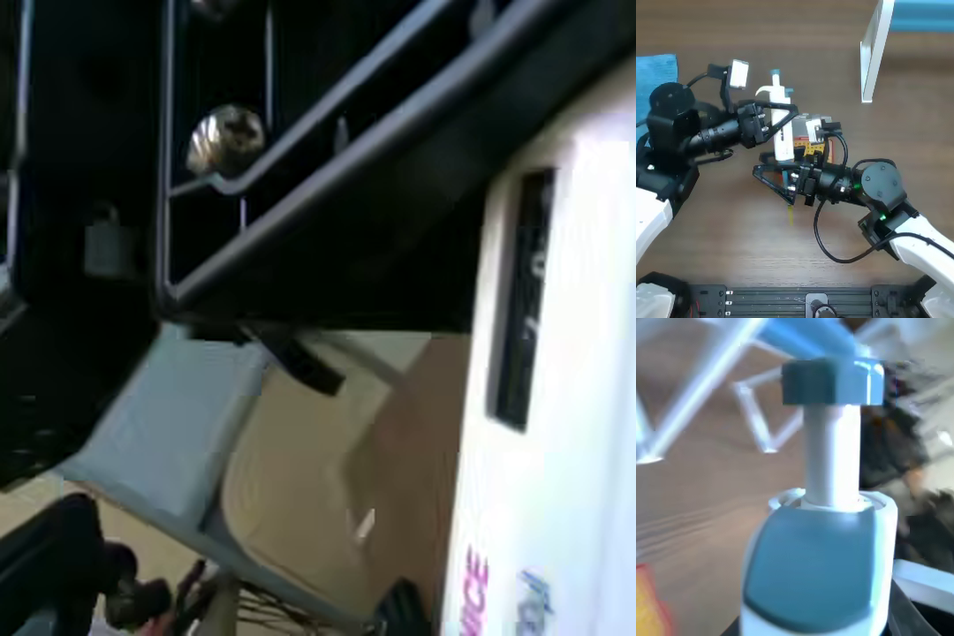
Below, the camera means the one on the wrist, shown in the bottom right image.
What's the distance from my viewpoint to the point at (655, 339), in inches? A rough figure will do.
19 inches.
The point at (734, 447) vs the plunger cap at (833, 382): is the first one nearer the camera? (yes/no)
No.
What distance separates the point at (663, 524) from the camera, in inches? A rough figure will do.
15 inches.
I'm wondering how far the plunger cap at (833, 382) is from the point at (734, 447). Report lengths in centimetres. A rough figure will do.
51 centimetres.
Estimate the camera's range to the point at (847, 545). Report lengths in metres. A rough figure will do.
0.07 metres.
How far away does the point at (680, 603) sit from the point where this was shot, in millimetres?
354 millimetres.
